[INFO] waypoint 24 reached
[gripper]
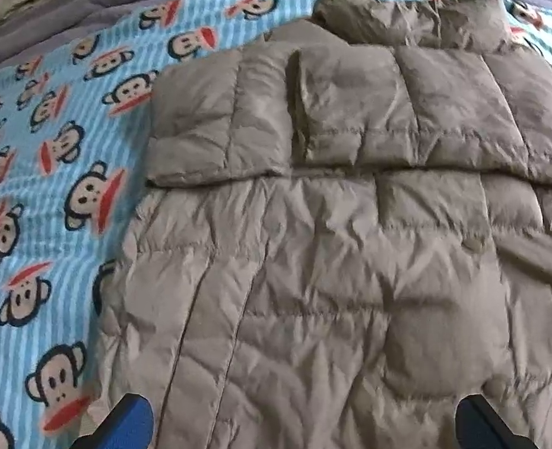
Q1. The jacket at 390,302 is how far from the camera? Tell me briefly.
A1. Looks like 220 mm.

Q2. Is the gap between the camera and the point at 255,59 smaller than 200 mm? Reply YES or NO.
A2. NO

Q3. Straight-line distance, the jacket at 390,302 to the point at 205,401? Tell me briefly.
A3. About 134 mm, straight-line.

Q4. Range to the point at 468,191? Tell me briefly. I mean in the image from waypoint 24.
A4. 261 mm from the camera.

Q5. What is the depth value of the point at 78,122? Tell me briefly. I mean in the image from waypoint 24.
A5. Close to 408 mm.

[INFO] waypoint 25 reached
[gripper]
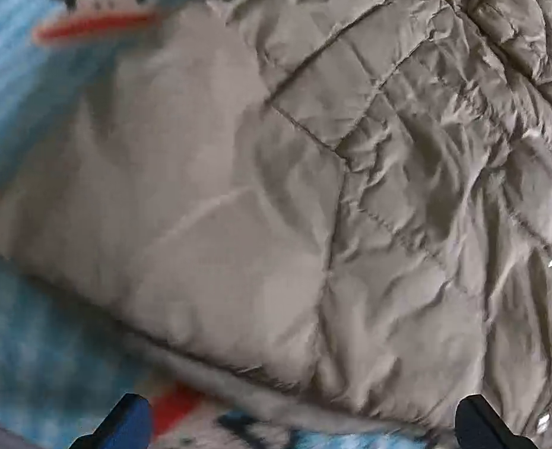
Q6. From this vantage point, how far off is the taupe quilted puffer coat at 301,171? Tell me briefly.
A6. 140 mm or so.

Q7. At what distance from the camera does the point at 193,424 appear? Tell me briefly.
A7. 118 mm, roughly.

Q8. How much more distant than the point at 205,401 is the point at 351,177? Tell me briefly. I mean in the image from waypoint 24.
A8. Something like 75 mm.

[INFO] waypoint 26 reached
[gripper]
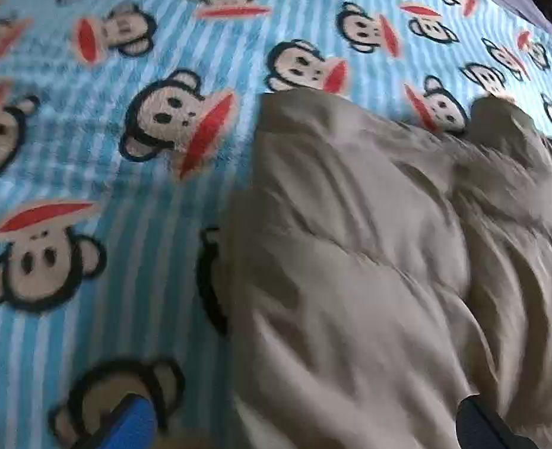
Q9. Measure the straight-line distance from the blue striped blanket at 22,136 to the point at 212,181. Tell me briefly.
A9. Straight line: 143 mm.

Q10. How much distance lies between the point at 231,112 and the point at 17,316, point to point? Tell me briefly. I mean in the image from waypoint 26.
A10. ~188 mm

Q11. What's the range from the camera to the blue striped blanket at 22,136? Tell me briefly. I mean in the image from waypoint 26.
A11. Depth: 207 mm.

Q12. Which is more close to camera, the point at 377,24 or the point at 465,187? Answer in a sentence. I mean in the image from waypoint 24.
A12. The point at 465,187 sits closer.

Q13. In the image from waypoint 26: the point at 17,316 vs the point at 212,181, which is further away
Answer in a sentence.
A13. I think the point at 212,181.

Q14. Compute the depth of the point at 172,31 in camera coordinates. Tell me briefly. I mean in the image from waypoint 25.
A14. 125 mm.

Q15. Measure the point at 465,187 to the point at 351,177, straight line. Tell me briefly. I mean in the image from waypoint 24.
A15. About 91 mm, straight-line.

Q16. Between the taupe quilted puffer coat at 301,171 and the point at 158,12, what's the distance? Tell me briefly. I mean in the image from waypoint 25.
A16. About 126 mm, straight-line.

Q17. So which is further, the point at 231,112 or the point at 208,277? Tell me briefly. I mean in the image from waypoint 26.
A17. the point at 231,112

